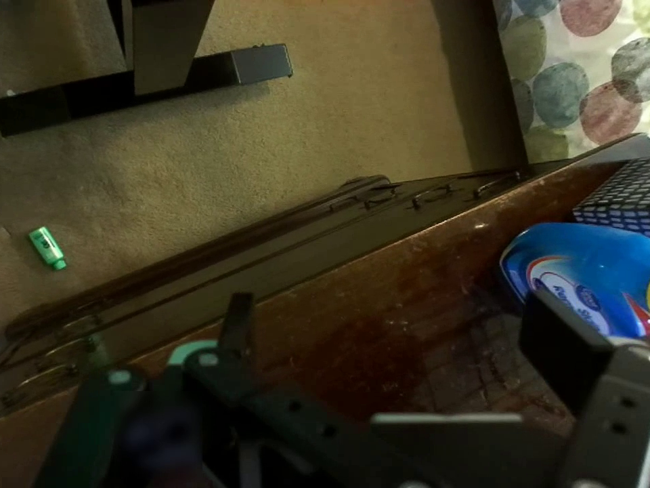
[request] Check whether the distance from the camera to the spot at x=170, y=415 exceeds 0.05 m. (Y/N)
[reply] Y
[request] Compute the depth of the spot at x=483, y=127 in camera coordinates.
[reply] 1.452 m
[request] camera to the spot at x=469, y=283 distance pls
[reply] 0.536 m
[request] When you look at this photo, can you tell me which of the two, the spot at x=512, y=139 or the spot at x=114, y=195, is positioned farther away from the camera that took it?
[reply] The spot at x=512, y=139
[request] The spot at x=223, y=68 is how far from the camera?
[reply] 1.077 m
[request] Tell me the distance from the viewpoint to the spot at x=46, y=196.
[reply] 1.056 m
